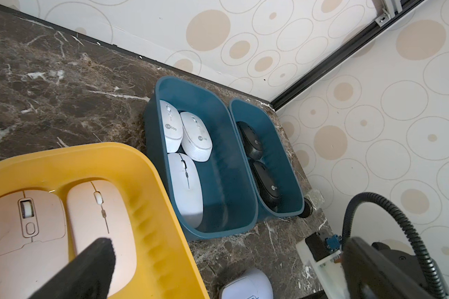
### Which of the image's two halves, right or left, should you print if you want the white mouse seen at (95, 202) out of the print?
right

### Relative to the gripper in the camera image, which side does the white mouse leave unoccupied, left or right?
right

